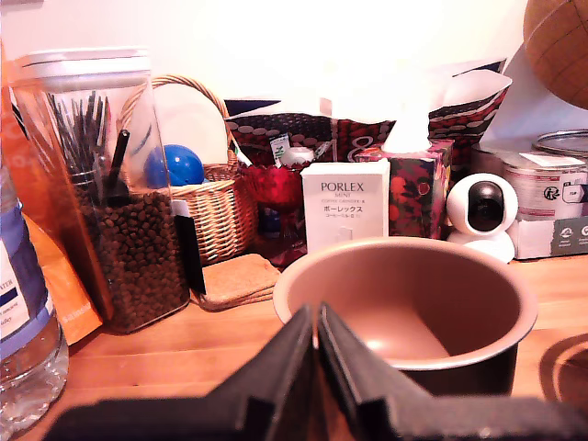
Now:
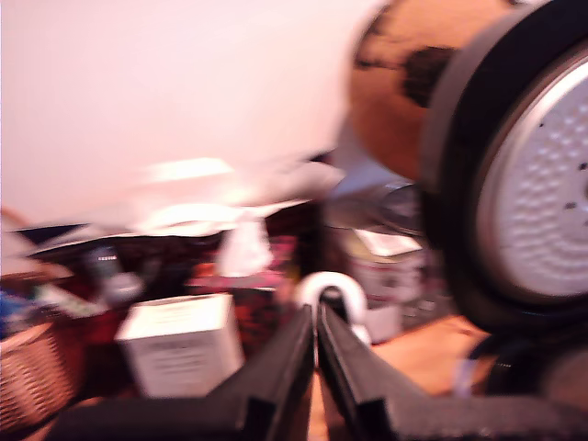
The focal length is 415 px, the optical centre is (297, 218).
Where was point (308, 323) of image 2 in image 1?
on the gripper
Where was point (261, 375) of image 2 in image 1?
on the gripper
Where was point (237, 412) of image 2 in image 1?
on the gripper
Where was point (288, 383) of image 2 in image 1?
on the gripper
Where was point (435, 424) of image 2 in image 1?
on the gripper
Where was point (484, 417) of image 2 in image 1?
on the gripper
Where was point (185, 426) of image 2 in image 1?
on the gripper
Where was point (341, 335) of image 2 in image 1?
on the gripper
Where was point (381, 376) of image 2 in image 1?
on the gripper
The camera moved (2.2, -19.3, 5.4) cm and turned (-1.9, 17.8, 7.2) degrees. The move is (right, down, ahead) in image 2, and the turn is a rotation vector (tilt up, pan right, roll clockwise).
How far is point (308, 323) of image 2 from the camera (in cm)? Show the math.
Match in image 1: it moves with the camera, so can't triangulate
Estimated depth ≈ 11.4 cm
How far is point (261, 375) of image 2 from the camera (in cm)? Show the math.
Match in image 1: it moves with the camera, so can't triangulate
Estimated depth ≈ 8.8 cm
